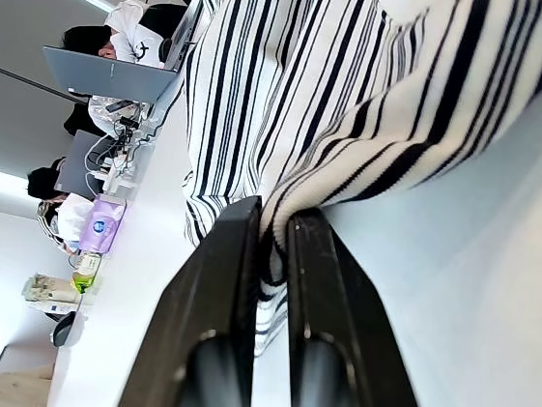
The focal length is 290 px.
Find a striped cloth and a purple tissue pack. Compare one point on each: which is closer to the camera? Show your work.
Striped cloth: at (324, 100), depth ≈ 14.5 cm
Purple tissue pack: at (107, 213), depth ≈ 76.3 cm
Compare the depths: 14.5 < 76.3
Answer: striped cloth
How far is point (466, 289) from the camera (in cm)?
8.5
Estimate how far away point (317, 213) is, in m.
0.077
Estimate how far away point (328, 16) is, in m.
0.165
